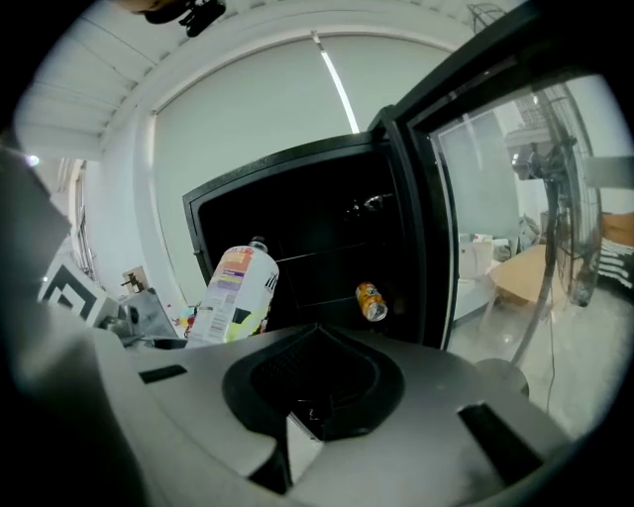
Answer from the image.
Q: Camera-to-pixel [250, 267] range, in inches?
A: It's roughly 6.5 in from the lens.
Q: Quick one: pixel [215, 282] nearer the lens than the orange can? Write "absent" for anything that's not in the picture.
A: Yes.
